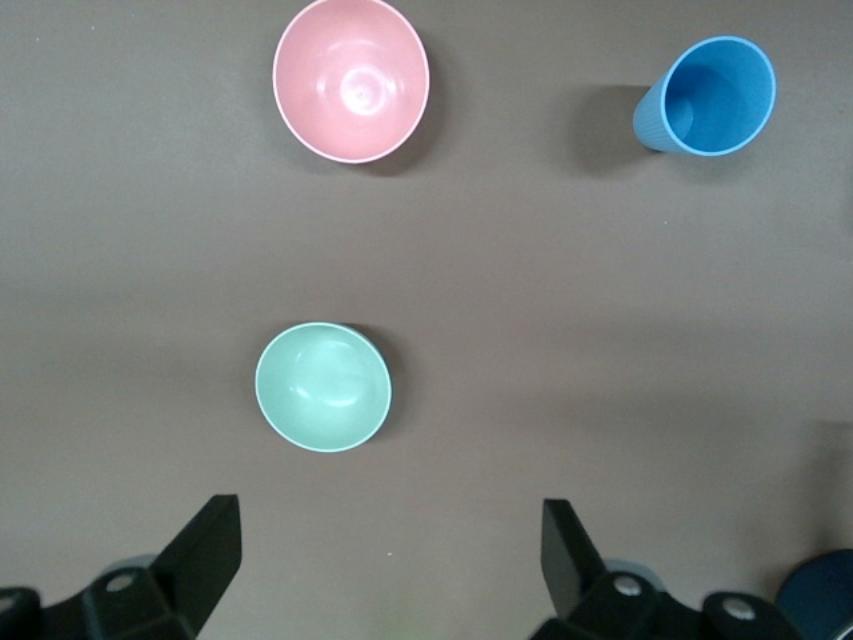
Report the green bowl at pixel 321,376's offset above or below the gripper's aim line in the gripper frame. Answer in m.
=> down by 0.044 meters
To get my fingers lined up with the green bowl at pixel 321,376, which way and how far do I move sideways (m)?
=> left by 0.102 meters
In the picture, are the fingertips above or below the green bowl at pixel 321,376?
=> below
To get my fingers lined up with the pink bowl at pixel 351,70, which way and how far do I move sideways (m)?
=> left by 0.059 meters
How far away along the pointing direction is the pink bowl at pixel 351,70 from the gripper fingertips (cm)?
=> roughly 34.3 centimeters
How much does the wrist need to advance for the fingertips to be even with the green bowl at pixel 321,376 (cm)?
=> roughly 39.1 centimeters
